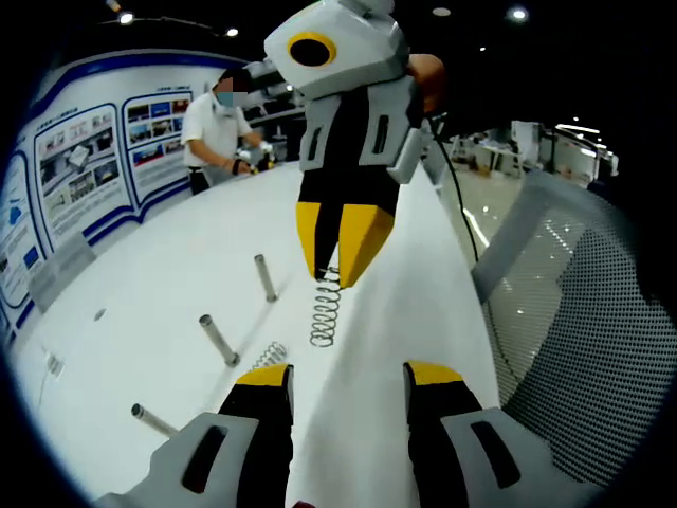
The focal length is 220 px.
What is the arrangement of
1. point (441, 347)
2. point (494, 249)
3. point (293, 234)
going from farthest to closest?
point (293, 234) → point (494, 249) → point (441, 347)

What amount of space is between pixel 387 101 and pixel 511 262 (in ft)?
0.75

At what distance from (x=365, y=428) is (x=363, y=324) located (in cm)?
10.4

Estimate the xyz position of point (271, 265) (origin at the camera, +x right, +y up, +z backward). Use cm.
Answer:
(-10.8, -0.8, -32.0)

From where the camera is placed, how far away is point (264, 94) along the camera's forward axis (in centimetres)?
269.0

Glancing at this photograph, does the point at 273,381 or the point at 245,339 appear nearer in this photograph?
the point at 273,381

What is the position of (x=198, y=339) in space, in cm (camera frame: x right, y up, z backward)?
(-16.2, -8.8, -20.0)

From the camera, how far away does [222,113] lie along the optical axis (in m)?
1.03

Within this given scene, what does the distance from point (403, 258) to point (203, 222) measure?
54.6 cm

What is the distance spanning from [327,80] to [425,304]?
223 millimetres

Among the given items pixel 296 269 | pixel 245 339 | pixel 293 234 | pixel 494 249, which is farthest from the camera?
pixel 293 234

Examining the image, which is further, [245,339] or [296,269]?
[296,269]

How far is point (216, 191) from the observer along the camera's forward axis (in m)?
0.96

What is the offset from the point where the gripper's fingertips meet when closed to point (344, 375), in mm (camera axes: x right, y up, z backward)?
(-4, -36, -52)

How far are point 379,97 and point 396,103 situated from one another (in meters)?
0.01

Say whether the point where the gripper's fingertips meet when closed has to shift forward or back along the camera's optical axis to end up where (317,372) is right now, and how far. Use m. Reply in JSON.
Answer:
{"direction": "forward", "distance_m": 0.055}

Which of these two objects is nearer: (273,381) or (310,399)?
(273,381)

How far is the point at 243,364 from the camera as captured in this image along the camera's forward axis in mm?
177

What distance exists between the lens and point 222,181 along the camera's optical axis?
4.021 feet

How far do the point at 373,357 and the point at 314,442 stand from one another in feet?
0.29

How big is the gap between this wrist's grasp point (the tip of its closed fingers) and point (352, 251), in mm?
63

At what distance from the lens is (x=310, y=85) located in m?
0.11

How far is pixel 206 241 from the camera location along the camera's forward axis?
421 millimetres

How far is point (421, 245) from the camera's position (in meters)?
0.34

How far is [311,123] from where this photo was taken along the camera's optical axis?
13.6 centimetres

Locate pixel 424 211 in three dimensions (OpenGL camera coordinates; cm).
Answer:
(17.6, 10.7, -46.1)

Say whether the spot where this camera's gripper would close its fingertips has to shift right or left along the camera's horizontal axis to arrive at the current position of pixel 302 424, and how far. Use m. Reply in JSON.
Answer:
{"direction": "left", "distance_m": 0.034}
